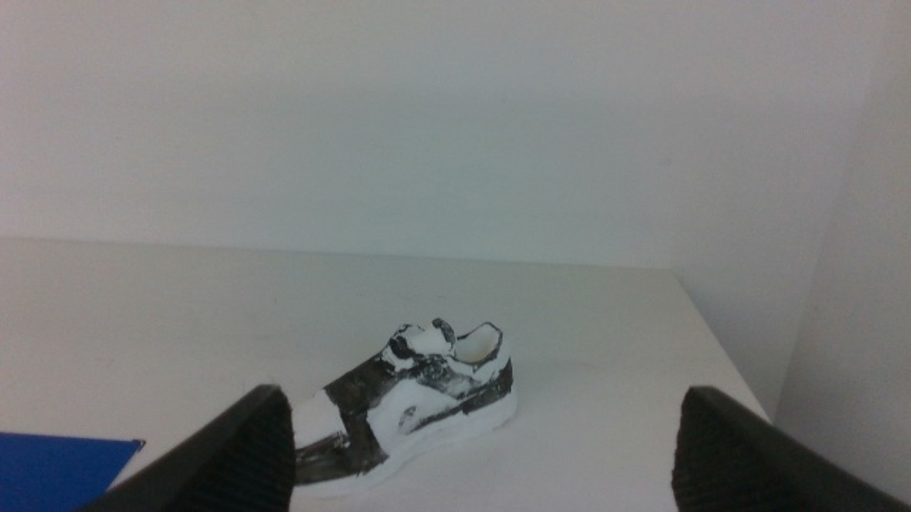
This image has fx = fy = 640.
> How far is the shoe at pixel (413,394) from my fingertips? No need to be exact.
The shoe at pixel (413,394) is 10 inches away.
